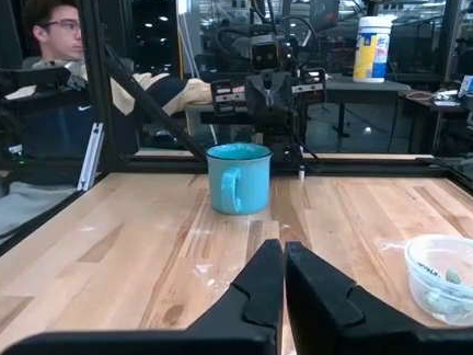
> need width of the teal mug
0.094 m
